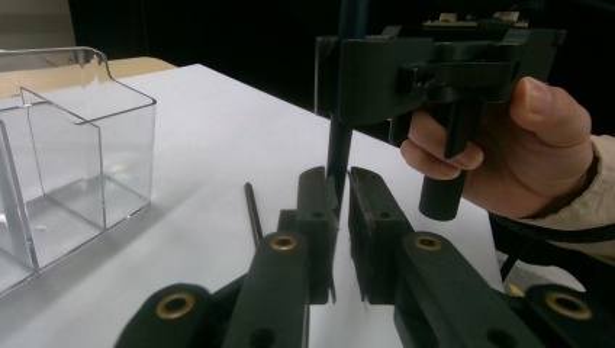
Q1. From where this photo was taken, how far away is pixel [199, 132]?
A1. 35.1 cm.

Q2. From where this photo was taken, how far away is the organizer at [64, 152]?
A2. 15.5 cm.

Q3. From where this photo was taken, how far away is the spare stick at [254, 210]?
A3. 26.2 cm.

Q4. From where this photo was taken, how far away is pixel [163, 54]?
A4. 111.2 cm.

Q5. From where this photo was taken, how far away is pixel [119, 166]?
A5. 19.2 cm.

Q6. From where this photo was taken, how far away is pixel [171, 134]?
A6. 33.2 cm.

